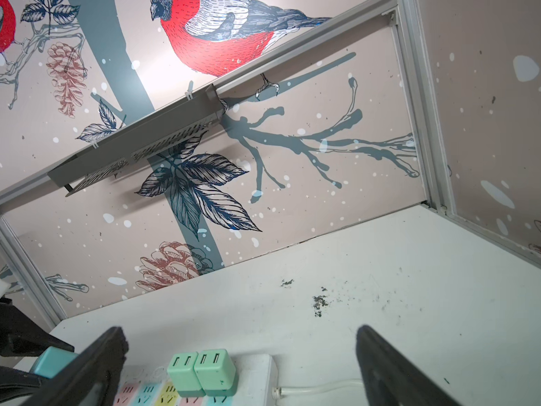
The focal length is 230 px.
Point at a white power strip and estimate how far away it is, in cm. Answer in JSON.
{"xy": [148, 395], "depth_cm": 33.3}
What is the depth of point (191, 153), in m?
0.63
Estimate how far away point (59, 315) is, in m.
0.82
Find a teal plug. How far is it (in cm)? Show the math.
Position in the image: (217, 374)
Edges: (199, 381), (234, 365)
Size in the image = √((234 - 199)² + (381 - 365)²) = 38 px
Actual size ≈ 4.4 cm
Distance = focal length · actual size / size in the image = 230 · 4.4 / 38 = 26.6 cm
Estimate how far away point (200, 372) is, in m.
0.28
